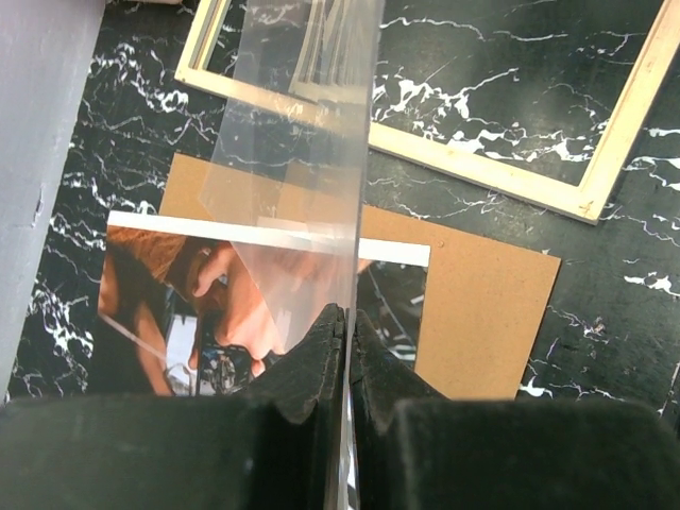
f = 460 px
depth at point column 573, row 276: 0.31 meters
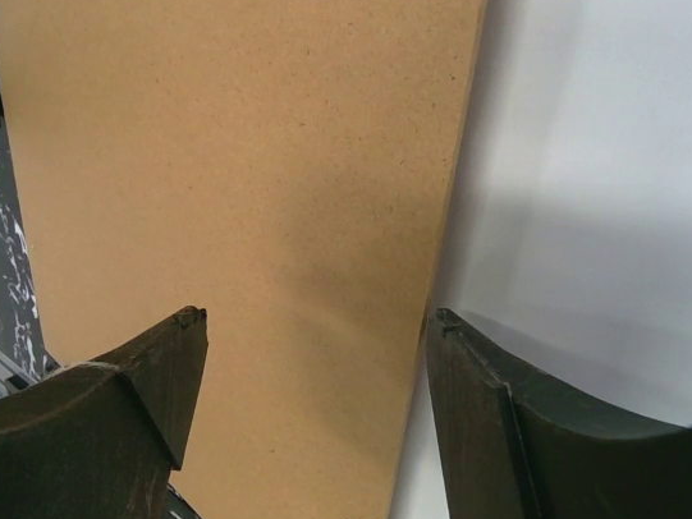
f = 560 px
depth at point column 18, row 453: 0.06 meters
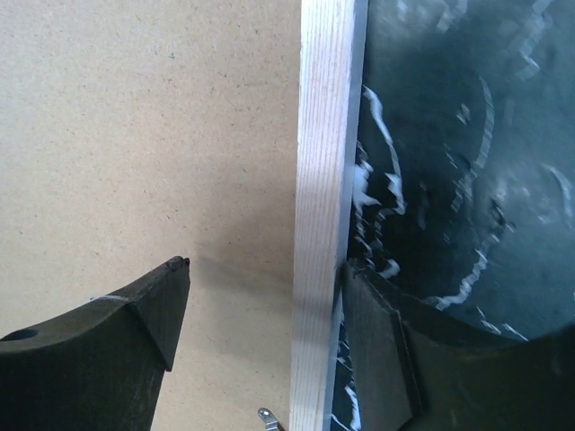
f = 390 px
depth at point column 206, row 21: 0.14 meters
